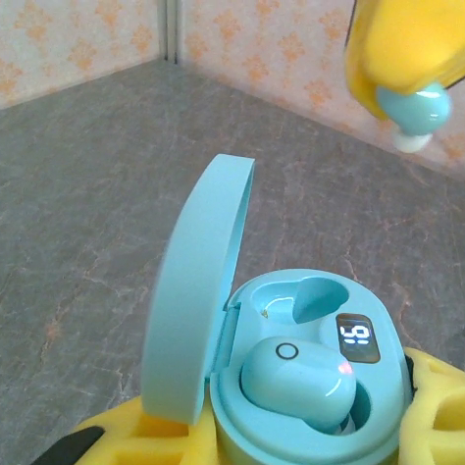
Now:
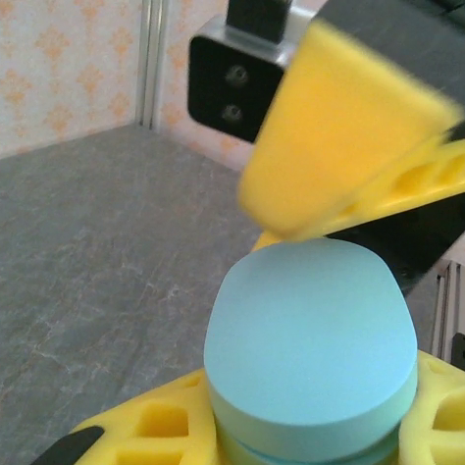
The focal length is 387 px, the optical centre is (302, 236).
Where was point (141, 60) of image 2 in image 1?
out of view
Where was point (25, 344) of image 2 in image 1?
[76, 271]
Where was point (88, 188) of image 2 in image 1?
[120, 124]
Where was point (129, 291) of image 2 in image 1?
[168, 221]
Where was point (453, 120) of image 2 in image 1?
out of view
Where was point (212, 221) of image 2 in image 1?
[246, 151]
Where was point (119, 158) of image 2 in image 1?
[147, 93]
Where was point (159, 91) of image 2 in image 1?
[181, 21]
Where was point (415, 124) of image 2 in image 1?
out of view
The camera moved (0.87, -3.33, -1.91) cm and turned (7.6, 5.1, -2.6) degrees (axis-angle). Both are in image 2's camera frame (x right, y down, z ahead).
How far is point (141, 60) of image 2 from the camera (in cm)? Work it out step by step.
Match in image 1: out of view, so can't triangulate
Estimated depth ≈ 78.4 cm
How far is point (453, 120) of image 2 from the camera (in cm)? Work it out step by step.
Match in image 1: out of view, so can't triangulate
Estimated depth ≈ 6.2 cm
